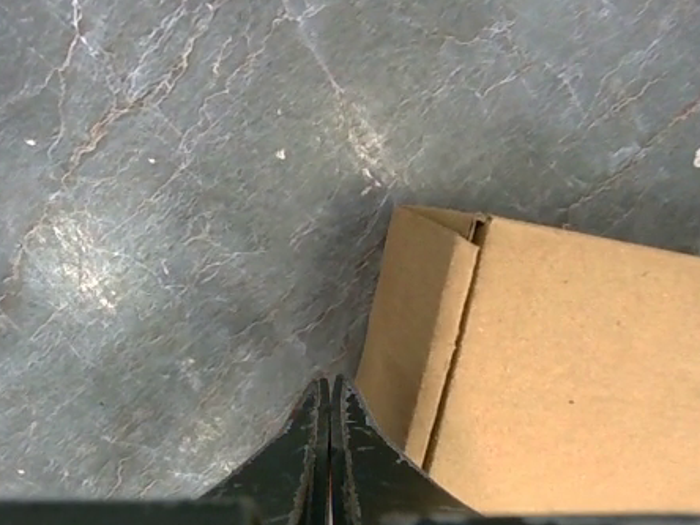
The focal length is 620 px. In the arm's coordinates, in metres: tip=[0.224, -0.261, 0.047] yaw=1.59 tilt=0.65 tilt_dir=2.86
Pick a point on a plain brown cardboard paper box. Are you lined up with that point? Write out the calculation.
Plain brown cardboard paper box: at (558, 371)
Going straight down, the gripper lands at: (303, 351)
Offset right in the picture: about 0.049 m
Offset up in the picture: about 0.009 m (measured in the arm's xy plane; from this camera angle, the point appears below the landing spot)
Picture right, in the arm's axes = (cos(yaw), sin(yaw)) = (cos(1.59), sin(1.59)) = (-0.019, 1.000)
Picture up, in the arm's axes = (-sin(yaw), cos(yaw)) = (-1.000, -0.019)
Move = offset right * picture right + offset up * picture up = 0.049 * (-0.019, 1.000) + 0.009 * (-1.000, -0.019) = (-0.010, 0.049) m
Target = tip + move = (0.224, -0.261) + (-0.010, 0.049) = (0.214, -0.212) m
Length of the move = sqrt((-0.010)^2 + 0.049^2) = 0.050 m
Lined up (within 0.02 m)? 0.050 >= 0.02, so no
